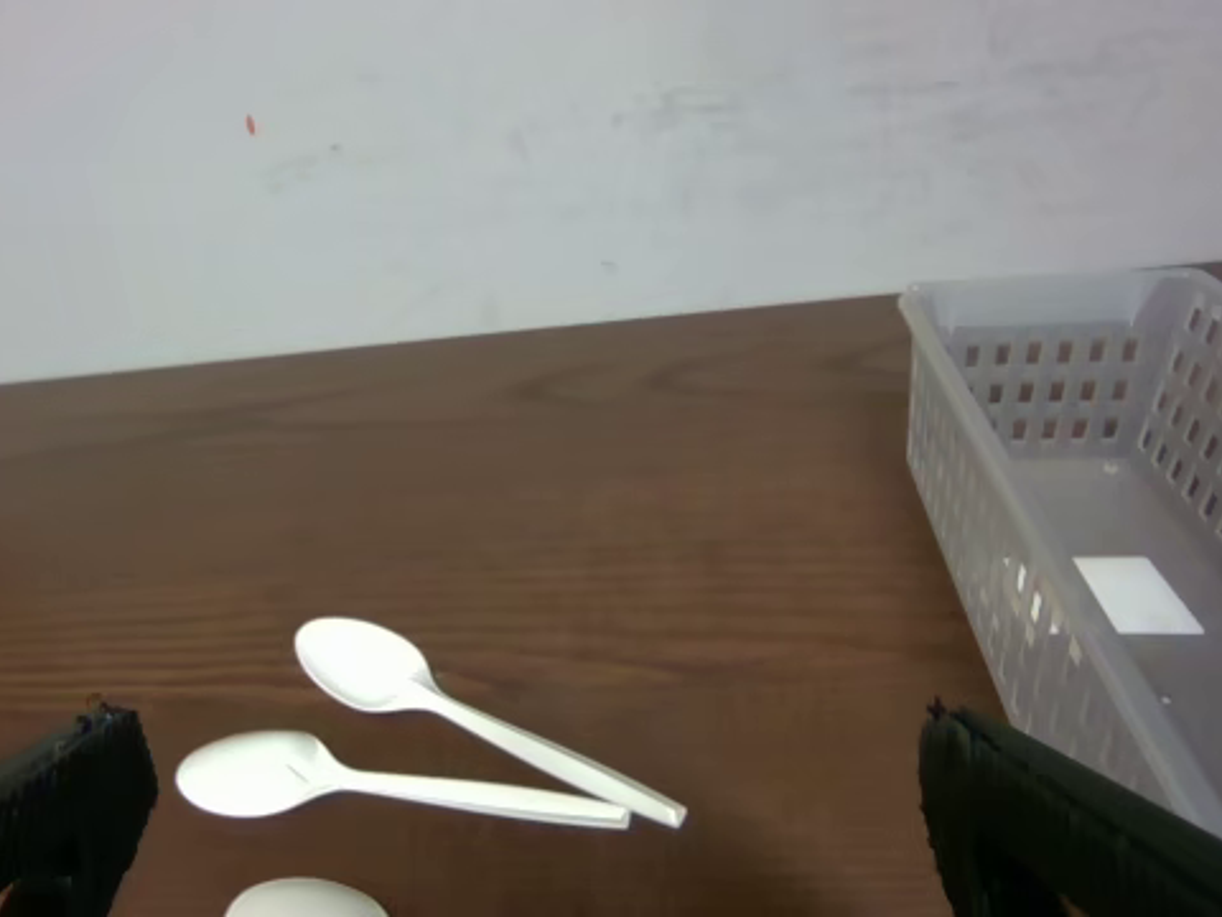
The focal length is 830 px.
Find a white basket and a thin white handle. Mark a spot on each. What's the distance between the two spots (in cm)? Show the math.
White basket: at (1121, 411), depth ≈ 38.2 cm
Thin white handle: at (528, 747), depth ≈ 29.5 cm
Difference in the image plane ≈ 30.4 cm
Depth difference = 38.2 - 29.5 = 8.7 cm
Distance = sqrt(difference in the image plane^2 + depth difference^2) = sqrt(30.4^2 + 8.7^2) = 31.6 cm
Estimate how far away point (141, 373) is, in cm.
64.0
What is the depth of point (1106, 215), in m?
0.563
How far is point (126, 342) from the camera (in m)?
0.634
